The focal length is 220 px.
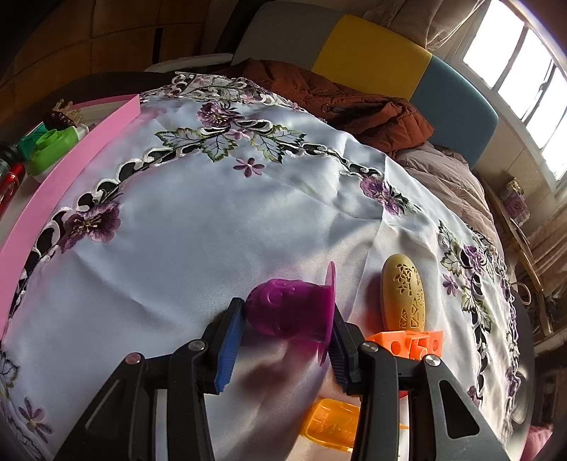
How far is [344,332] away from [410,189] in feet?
0.918

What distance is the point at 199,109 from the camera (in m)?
0.228

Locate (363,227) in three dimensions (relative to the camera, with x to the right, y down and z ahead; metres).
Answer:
(0.073, -0.019, 0.187)

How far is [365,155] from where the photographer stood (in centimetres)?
28.0

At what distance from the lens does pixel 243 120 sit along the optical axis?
0.786ft

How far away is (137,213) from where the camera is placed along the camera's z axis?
5.04 inches

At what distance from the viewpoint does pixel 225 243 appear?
0.458 ft

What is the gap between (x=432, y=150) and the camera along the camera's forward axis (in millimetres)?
499

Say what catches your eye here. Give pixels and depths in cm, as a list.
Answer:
- orange block (412, 341): 10.0 cm
- embroidered white cloth (219, 234): 14.2 cm

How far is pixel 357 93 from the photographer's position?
1.690 feet

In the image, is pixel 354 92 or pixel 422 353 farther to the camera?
pixel 354 92

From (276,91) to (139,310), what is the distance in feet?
1.788

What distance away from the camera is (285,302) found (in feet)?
0.331

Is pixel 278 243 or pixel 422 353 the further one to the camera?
pixel 278 243

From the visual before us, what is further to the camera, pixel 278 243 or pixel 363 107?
pixel 363 107

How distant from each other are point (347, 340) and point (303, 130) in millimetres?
270

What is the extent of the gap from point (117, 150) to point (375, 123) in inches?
21.17

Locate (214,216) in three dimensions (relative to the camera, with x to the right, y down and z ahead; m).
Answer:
(-0.048, -0.022, 0.148)
